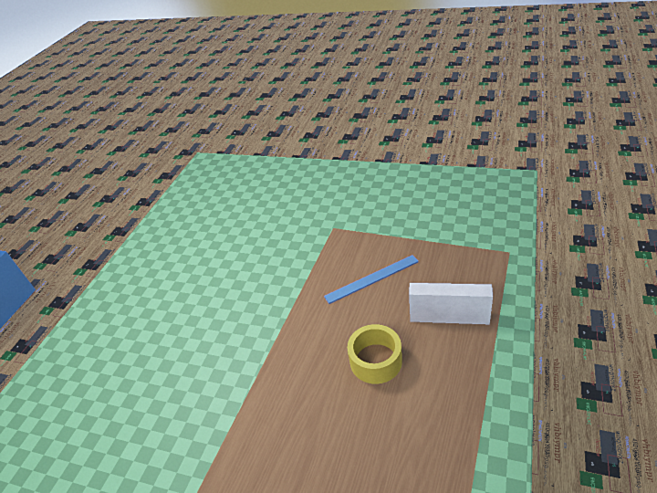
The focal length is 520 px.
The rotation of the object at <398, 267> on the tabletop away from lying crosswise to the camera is 26 degrees.
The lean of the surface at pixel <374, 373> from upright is 0 degrees.
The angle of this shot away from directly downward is 48 degrees.
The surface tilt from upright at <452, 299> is 2 degrees.
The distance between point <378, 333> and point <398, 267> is 20.5 centimetres.
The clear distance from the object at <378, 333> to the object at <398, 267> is 12.4 centimetres.
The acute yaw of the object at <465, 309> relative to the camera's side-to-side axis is 9 degrees.
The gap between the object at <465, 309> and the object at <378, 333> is 6.4 centimetres.
